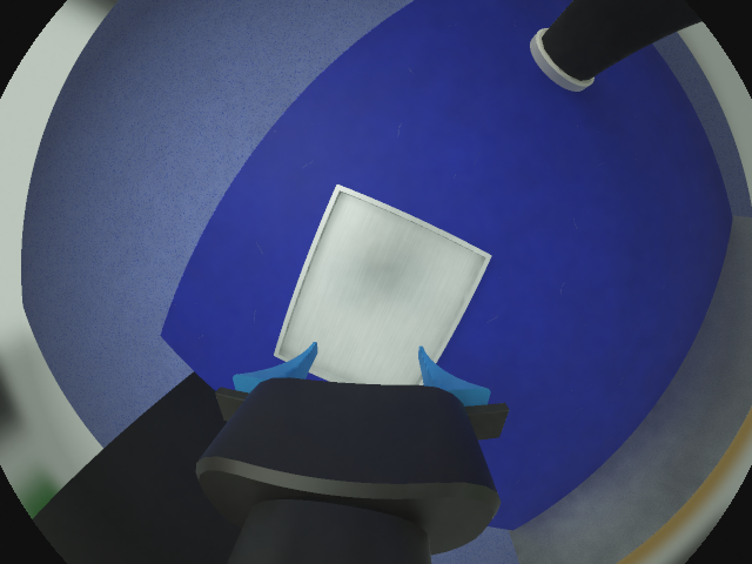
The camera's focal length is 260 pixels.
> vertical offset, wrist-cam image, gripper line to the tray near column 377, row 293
1.8 centimeters up
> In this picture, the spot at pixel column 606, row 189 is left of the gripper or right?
Right
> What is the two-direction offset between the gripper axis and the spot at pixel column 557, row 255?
19.5 centimeters right, 5.8 centimeters up
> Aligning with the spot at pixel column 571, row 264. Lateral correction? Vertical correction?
21.7 centimeters right, 4.9 centimeters up
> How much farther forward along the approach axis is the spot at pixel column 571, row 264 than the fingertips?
8.5 centimeters
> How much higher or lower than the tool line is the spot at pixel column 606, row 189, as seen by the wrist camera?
14.2 centimeters up
